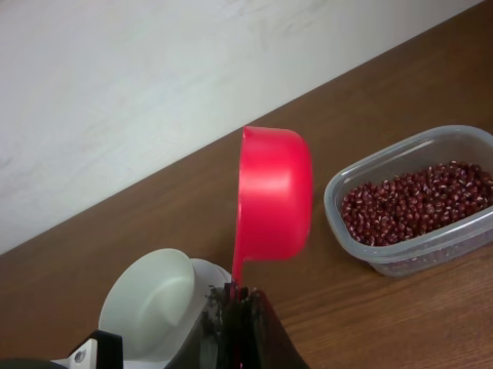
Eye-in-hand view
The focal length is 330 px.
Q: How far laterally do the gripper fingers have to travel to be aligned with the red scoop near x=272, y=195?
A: From here, 8 mm right.
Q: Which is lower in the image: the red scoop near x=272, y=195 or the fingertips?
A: The fingertips are lower in the image.
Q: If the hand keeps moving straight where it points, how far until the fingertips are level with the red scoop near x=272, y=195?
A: 10 mm in the pointing direction.
